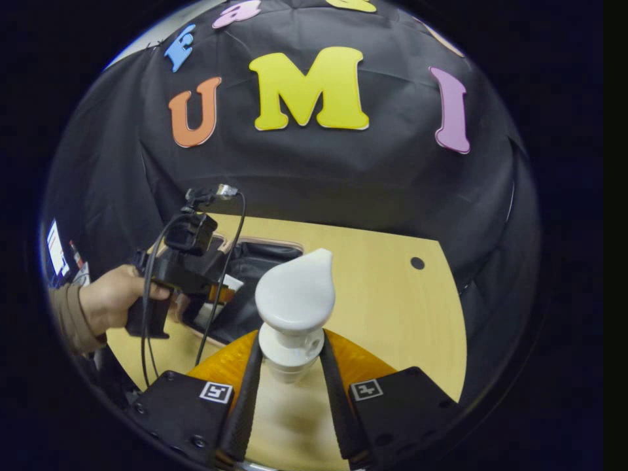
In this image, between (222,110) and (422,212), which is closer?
(222,110)

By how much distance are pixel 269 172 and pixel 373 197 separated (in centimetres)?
36.9

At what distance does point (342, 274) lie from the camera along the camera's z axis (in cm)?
57.2

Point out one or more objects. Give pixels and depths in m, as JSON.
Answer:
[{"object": "tabletop", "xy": [381, 307], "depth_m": 0.475}, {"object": "white pump bottle", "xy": [294, 307], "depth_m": 0.080}, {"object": "suitcase", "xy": [256, 261], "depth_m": 0.580}]

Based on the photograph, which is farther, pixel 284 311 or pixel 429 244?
pixel 429 244

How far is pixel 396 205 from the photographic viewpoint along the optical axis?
722mm

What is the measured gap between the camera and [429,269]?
573 mm

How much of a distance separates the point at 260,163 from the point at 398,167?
457 mm

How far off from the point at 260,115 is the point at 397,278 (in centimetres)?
68.6

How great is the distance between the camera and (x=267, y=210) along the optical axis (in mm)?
811

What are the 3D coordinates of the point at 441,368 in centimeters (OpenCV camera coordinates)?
(29.4, 30.8, 31.3)

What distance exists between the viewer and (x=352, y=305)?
48.7 centimetres

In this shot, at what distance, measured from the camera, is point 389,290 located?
0.52m

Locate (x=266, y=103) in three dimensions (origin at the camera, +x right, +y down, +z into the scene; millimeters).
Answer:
(-128, -474, 544)

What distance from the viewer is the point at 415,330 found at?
40.8cm

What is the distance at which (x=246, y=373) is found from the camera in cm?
7.7

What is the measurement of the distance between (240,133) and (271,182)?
0.749ft

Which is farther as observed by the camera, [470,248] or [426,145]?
[470,248]
